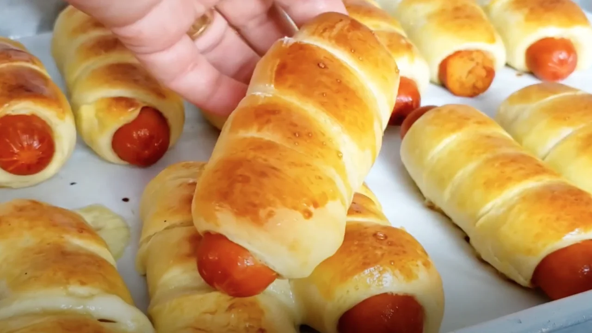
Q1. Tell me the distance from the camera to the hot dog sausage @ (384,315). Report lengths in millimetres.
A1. 274 millimeters

